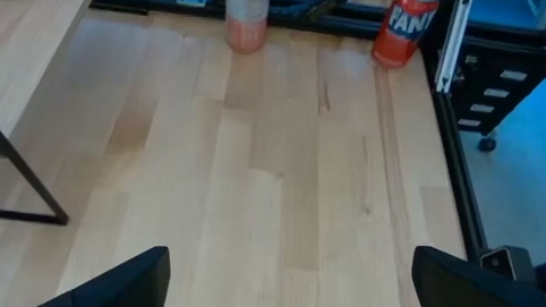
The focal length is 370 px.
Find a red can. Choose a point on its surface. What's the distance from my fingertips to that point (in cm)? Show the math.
Where the fingertips would meet: at (287, 261), depth ≈ 11.0 cm
Red can: at (402, 27), depth ≈ 54.3 cm
Ahead = object depth - fingertip depth = 54.3 - 11.0 = 43.3 cm
Right of the fingertips ≈ 21.2 cm
Down from the fingertips ≈ -27.2 cm
Total distance = sqrt(ahead^2 + right^2 + down^2) = sqrt(43.3^2 + 21.2^2 + (-27.2)^2) = 55.4 cm
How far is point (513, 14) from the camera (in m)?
1.094
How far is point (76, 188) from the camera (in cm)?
44.7
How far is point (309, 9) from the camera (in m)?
0.612
